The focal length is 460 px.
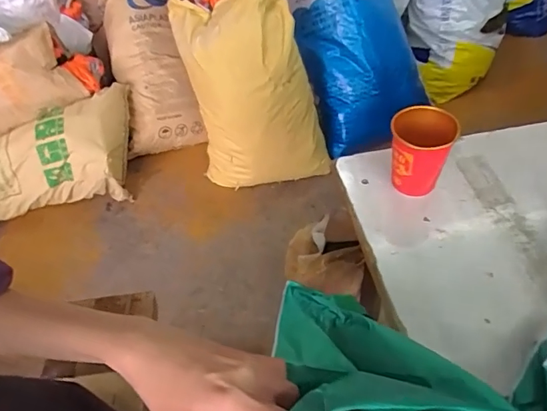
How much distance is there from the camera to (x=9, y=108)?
4.735 ft

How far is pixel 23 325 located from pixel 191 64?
1131mm

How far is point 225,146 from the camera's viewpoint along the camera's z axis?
144.3cm

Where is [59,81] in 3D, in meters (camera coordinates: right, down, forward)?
(-0.670, -0.389, 1.440)

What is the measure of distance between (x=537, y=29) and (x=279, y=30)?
1366mm

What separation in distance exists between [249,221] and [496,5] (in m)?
1.170

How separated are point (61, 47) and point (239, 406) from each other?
153.5 cm

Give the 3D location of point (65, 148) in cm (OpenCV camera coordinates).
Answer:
(-64.4, -17.7, 142.9)

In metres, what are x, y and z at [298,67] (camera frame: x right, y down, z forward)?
(0.075, -0.413, 1.375)

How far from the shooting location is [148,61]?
161.8cm

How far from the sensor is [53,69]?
56.25 inches

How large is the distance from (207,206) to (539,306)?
1216mm

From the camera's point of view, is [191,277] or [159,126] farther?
[159,126]

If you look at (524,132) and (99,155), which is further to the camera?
(99,155)

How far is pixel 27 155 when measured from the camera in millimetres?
1434

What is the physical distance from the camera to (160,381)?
318mm

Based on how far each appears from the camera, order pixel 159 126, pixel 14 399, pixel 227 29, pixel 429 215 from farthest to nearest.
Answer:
1. pixel 159 126
2. pixel 227 29
3. pixel 429 215
4. pixel 14 399

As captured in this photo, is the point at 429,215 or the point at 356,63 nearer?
the point at 429,215

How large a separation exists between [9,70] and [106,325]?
131.6cm

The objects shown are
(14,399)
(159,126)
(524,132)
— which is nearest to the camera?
(14,399)

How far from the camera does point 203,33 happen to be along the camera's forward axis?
1.360 meters

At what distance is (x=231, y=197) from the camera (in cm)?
157.4

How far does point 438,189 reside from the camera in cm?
55.2
